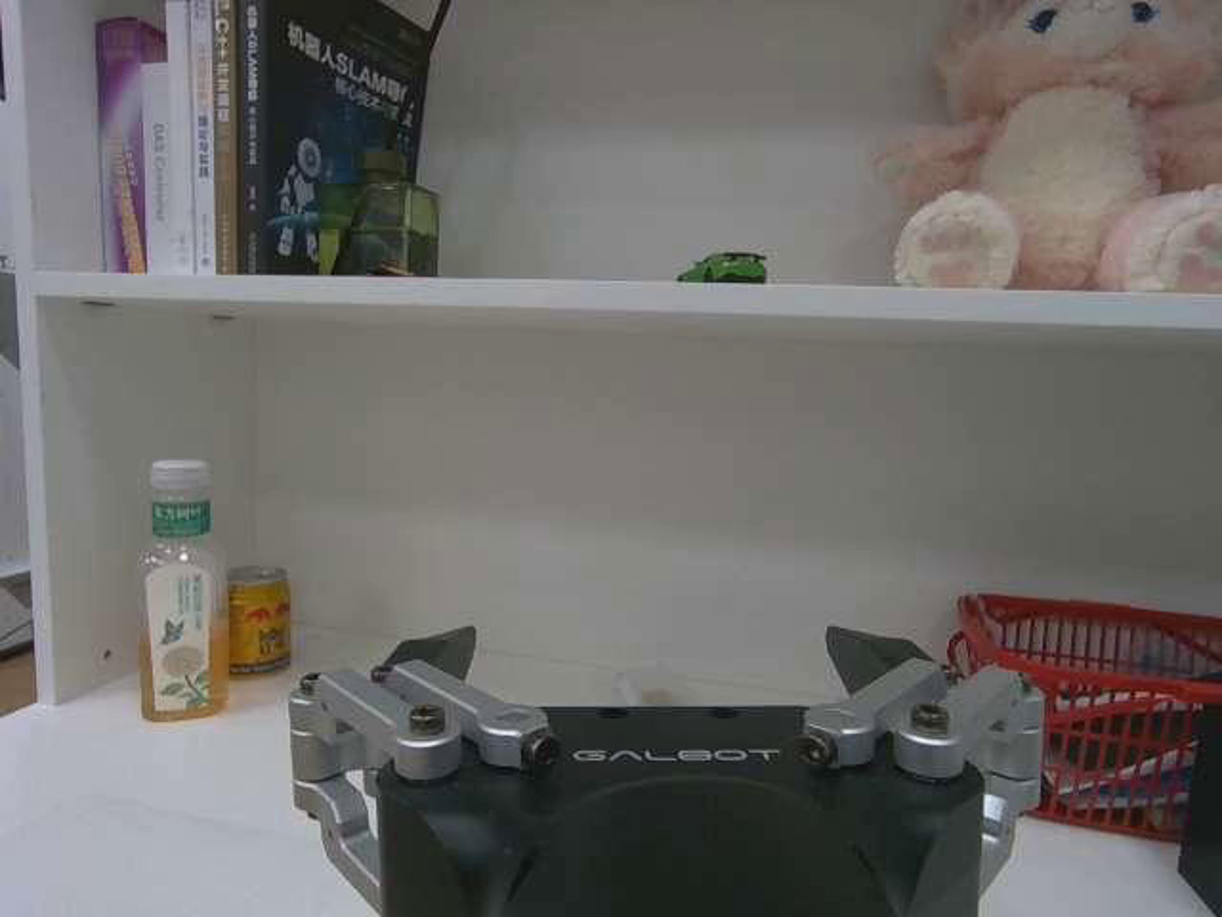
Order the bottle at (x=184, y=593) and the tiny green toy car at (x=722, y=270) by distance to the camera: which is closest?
tiny green toy car

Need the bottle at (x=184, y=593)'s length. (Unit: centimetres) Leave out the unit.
20.7

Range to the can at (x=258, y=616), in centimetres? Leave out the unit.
66.5

